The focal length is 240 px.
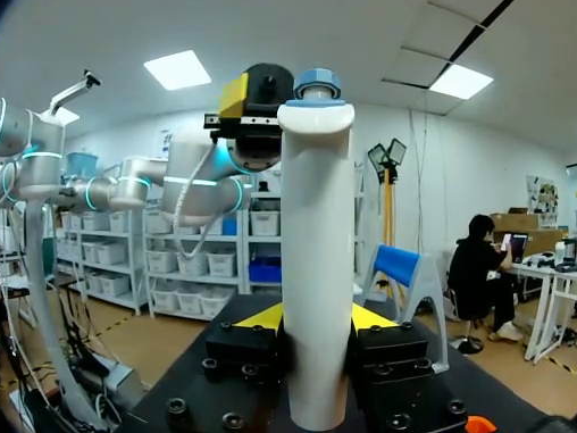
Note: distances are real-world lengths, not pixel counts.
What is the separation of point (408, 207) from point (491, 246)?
53.11 inches

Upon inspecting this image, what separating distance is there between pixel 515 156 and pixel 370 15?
11.352 feet

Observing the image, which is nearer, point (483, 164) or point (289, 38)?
point (289, 38)

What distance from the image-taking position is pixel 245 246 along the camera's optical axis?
2.252 m

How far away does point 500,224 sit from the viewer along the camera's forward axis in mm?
2290

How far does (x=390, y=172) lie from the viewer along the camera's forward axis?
207.3cm

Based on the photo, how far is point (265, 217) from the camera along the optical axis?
2.279m

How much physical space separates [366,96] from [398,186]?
1.197m

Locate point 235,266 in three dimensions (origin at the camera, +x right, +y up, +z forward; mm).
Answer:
(-552, -510, 2405)

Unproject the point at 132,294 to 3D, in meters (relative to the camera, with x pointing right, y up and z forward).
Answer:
(-2.102, -1.009, 2.562)

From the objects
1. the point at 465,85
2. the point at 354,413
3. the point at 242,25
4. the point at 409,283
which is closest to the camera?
the point at 354,413

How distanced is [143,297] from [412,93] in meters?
4.120

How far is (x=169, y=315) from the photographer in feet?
7.887

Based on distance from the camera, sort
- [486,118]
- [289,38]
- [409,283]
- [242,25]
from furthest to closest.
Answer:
[486,118] → [289,38] → [242,25] → [409,283]

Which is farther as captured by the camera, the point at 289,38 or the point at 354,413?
the point at 289,38

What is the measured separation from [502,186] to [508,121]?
3.539ft

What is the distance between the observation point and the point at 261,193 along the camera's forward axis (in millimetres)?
2247

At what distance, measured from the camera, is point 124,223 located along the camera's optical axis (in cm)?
234.2

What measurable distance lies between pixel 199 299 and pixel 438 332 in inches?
90.53

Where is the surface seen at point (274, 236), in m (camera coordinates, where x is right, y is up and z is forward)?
(-0.135, -0.191, 2.263)

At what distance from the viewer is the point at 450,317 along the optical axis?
6.541ft

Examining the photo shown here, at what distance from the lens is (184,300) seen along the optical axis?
2.236m

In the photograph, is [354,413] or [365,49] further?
[365,49]
